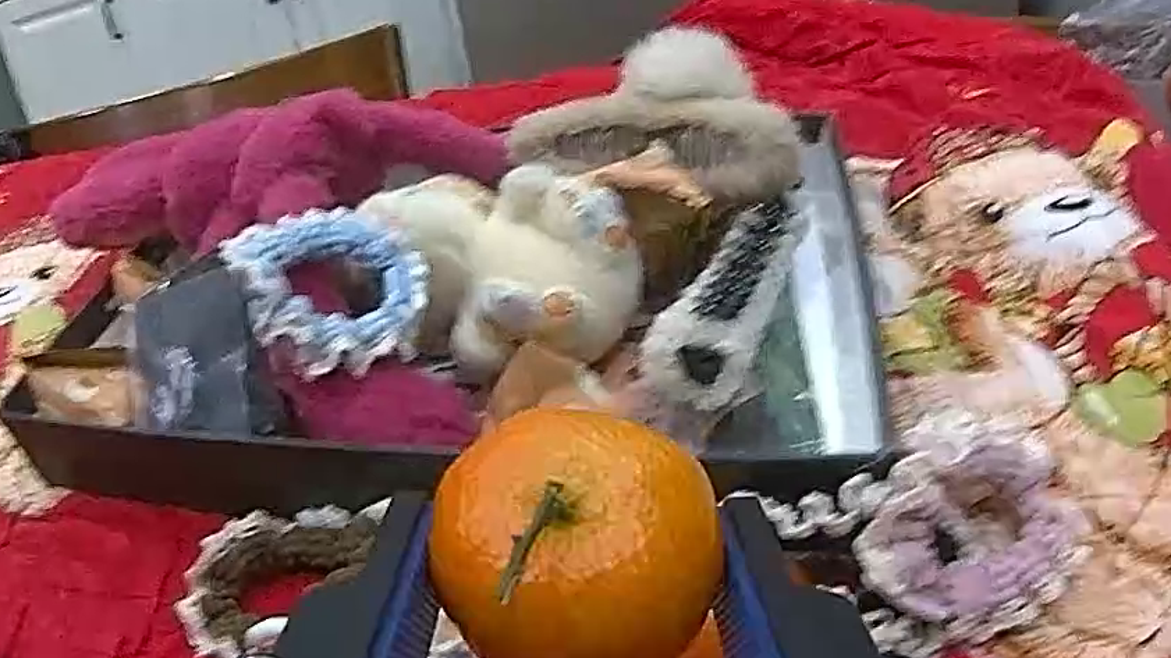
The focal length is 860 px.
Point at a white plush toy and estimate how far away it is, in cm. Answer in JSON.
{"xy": [554, 265], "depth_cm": 27.7}
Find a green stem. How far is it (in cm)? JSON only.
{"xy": [554, 509], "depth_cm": 10.1}
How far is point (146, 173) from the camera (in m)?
0.33
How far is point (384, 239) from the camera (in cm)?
27.2
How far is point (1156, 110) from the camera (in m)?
0.42
